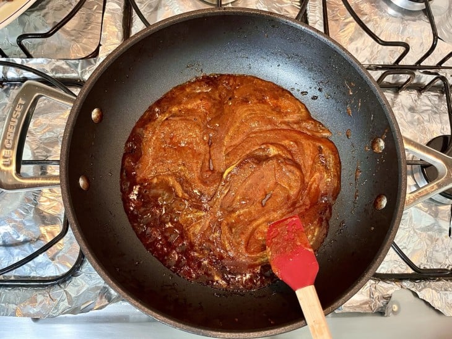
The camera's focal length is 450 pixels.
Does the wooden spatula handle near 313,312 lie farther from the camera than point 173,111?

no

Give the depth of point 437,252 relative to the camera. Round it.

From the lens, point 437,252 is about 46 cm away.

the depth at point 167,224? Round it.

From where the picture was taken, point 167,224 is about 44 cm away.

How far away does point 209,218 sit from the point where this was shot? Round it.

In this image, the depth of point 209,218 is roughly 44 cm.

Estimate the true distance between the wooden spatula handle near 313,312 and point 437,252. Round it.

Point 437,252 lies at a distance from the wooden spatula handle near 313,312 of about 19 cm.

